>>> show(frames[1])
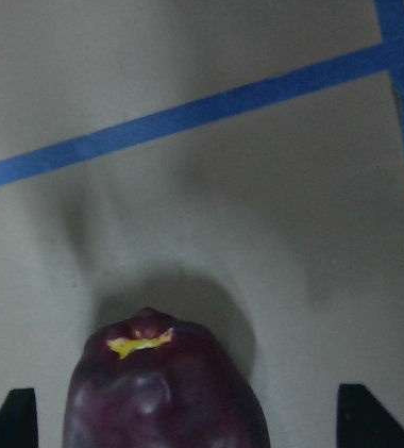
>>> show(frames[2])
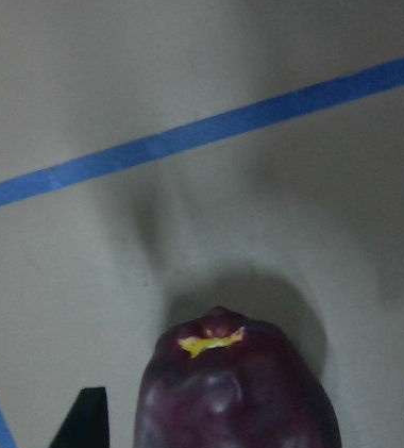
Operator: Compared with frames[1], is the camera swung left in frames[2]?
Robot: Yes
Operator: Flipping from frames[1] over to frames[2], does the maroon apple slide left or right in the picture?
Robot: Right
